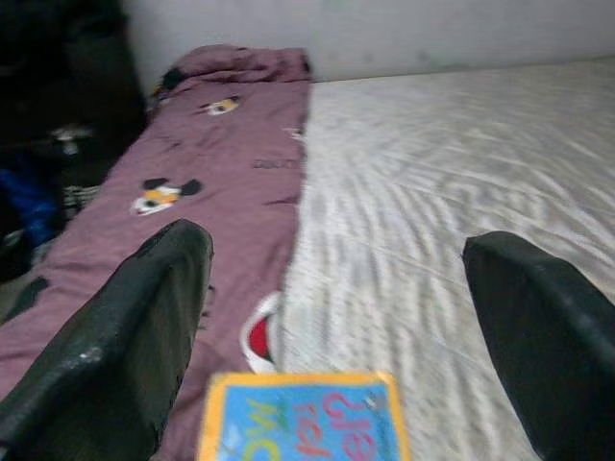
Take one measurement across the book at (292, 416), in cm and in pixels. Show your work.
Physical size ≈ 18.5 cm
Opposite edges: (204, 416), (402, 416)
Size in pixels = 402 - 204 = 198 px
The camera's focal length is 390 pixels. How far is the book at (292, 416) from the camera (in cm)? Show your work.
Depth = focal length · physical size / size in pixels = 390 · 18.5 / 198 = 36.4 cm
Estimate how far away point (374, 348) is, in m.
0.444
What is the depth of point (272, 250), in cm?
57.6
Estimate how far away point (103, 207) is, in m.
0.744
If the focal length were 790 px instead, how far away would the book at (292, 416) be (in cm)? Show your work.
Depth = focal length · physical size / size in pixels = 790 · 18.5 / 198 = 73.8 cm
